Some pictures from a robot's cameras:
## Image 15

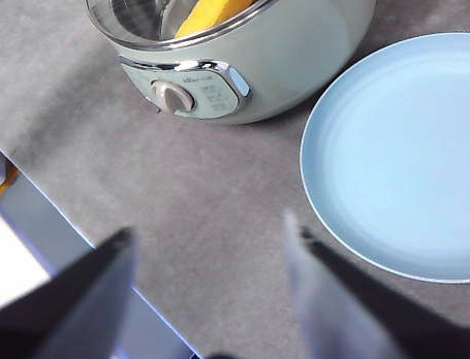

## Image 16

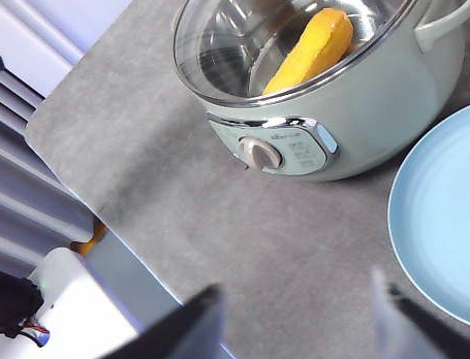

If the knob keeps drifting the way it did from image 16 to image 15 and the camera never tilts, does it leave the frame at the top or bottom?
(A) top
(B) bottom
(A) top
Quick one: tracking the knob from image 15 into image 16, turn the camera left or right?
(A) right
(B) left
(A) right
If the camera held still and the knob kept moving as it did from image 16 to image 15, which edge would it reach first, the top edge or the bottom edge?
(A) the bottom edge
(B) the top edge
(B) the top edge
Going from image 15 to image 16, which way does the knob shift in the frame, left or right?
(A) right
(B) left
(A) right
